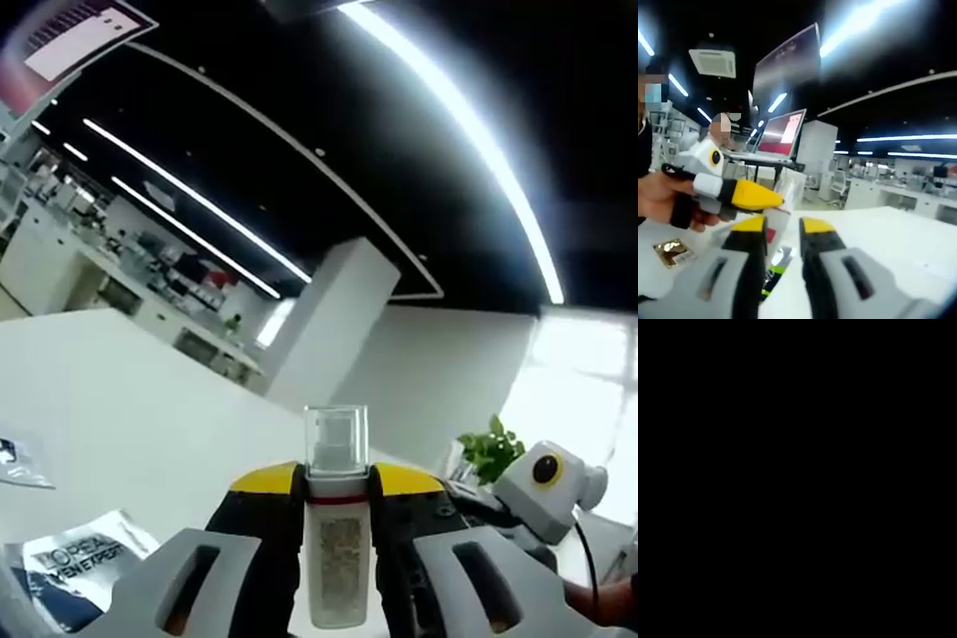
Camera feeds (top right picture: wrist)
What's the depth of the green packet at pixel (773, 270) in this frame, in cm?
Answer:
17.7
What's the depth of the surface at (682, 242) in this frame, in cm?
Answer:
15.6
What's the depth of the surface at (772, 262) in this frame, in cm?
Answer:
19.8
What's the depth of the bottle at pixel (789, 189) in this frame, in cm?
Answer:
15.2
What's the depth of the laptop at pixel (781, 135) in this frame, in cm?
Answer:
69.1
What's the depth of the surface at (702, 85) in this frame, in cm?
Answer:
294.8
